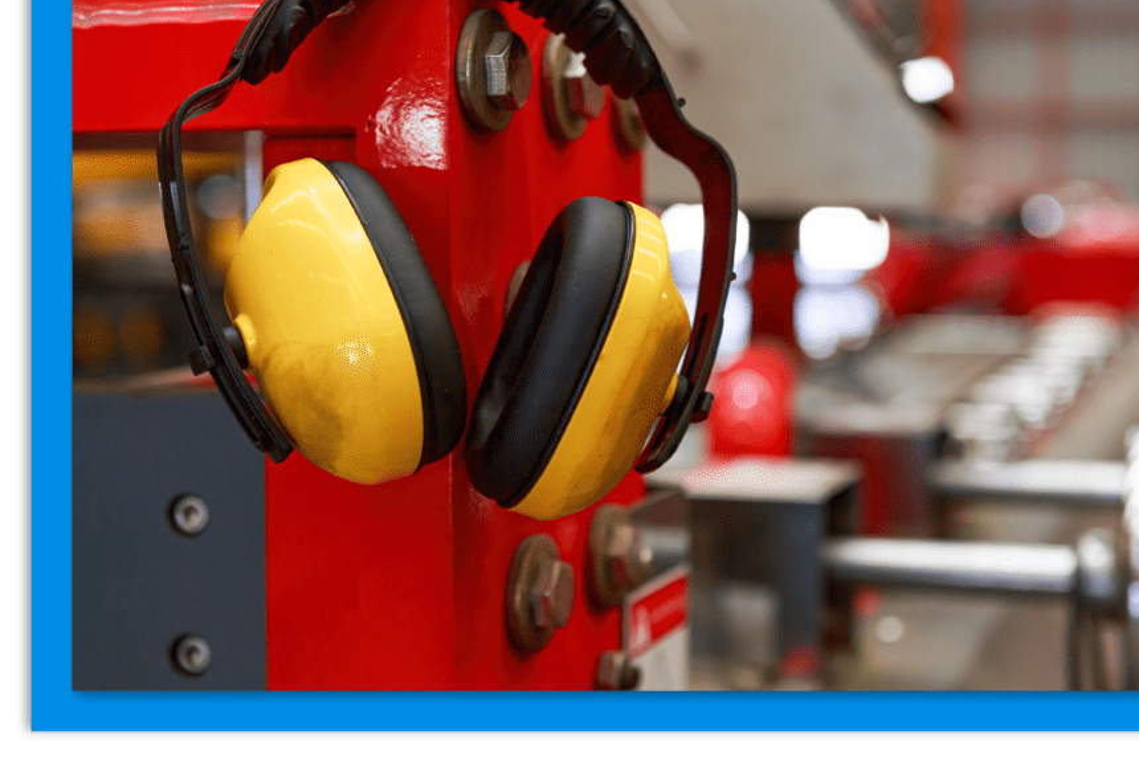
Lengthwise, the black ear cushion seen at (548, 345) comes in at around ten centimetres.
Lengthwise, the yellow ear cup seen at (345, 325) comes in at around eleven centimetres.
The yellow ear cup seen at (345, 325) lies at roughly fifty-two centimetres from the camera.
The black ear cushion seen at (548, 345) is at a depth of fifty-four centimetres.
